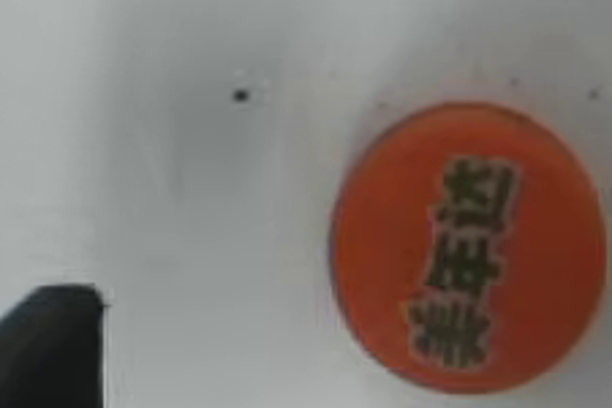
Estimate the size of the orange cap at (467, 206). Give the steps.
Actual size ≈ 2.8 cm
Edges: (467, 104), (467, 393)
Size in pixels = 393 − 104 = 289 px
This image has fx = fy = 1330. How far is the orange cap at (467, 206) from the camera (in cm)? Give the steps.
Distance = focal length × actual size ÷ size in pixels = 1330 × 2.8 ÷ 289 = 12.9 cm
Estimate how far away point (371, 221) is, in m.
0.129
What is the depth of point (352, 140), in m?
0.144
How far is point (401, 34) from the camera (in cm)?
14.3
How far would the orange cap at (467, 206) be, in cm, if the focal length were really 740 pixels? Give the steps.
Distance = focal length × actual size ÷ size in pixels = 740 × 2.8 ÷ 289 = 7.2 cm
